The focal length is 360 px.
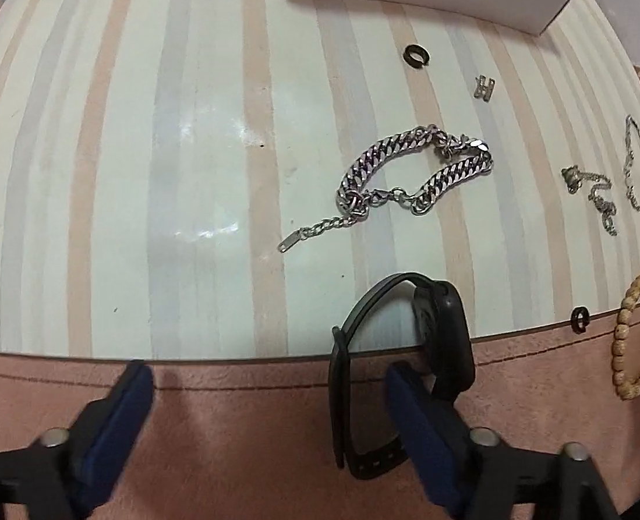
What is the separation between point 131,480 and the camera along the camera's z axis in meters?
0.12

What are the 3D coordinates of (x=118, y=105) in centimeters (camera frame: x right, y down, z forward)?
(-9.4, -7.6, 14.0)

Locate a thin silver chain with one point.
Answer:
[637, 171]

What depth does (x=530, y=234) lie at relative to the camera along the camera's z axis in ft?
0.50

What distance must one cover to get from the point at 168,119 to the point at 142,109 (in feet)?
0.05

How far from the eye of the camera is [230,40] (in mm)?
152

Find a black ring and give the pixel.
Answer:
(415,55)

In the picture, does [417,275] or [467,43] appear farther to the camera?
[467,43]

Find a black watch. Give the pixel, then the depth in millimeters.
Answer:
(405,337), 138 millimeters

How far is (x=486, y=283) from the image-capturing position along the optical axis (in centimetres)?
14.6

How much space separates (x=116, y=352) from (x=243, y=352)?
0.05 meters

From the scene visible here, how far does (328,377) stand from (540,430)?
0.12 m

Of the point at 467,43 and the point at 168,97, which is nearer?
the point at 168,97

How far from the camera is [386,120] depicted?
0.501 ft

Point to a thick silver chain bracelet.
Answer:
(410, 173)

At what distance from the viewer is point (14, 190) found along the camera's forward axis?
12.8 cm

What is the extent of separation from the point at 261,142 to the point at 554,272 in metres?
0.15

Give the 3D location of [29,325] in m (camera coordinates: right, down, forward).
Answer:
(-0.129, 0.030, 0.120)

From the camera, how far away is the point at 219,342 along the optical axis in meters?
0.13

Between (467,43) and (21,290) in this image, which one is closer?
(21,290)

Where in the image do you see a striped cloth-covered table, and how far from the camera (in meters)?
[159, 116], 0.141 meters

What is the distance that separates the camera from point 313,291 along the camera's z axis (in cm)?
13.7
